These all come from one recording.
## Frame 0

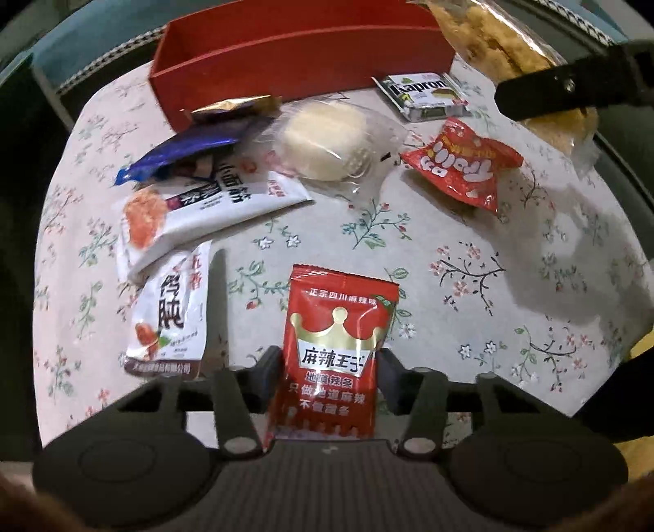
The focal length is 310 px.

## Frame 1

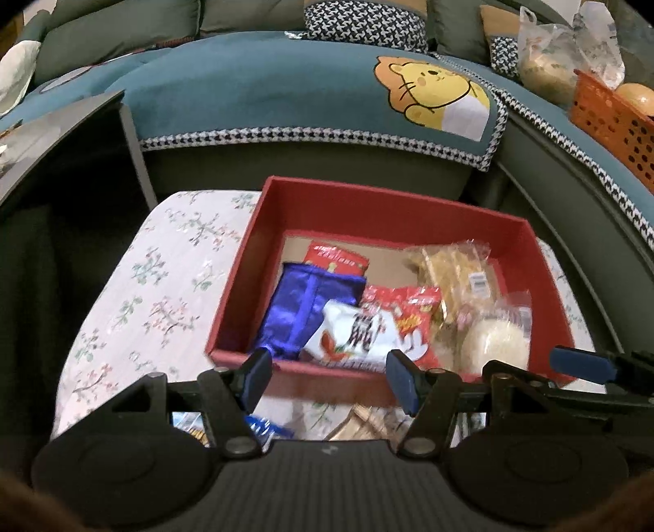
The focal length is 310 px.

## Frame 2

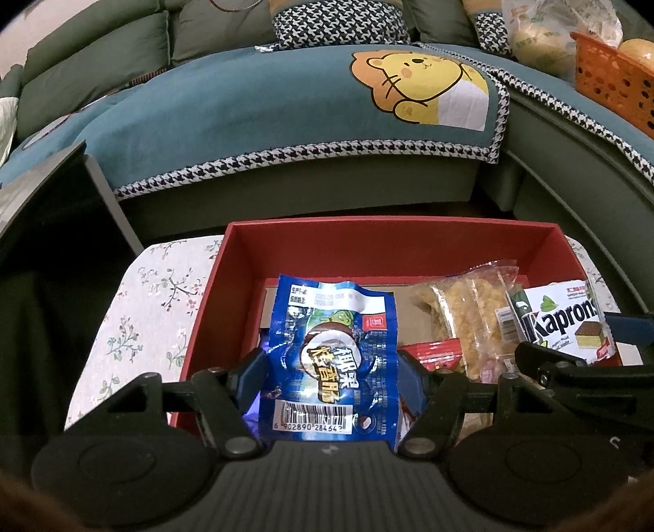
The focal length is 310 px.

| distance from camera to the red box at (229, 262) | 21 cm |
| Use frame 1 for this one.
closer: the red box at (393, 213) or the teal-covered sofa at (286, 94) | the red box |
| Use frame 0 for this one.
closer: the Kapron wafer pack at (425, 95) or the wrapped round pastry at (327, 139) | the wrapped round pastry |
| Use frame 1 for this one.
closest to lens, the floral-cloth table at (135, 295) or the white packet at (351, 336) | the white packet |
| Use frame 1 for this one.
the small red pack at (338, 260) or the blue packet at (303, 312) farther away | the small red pack |
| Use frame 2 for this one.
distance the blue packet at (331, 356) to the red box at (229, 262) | 11 cm |
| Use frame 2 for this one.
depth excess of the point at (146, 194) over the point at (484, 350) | 24 cm |
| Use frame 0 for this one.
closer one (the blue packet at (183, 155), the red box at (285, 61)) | the blue packet |
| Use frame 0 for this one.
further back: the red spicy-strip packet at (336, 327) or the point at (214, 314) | the point at (214, 314) |
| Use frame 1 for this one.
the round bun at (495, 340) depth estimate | 21 cm |
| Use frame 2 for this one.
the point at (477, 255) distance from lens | 24 cm |
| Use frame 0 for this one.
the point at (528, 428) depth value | 6 cm |
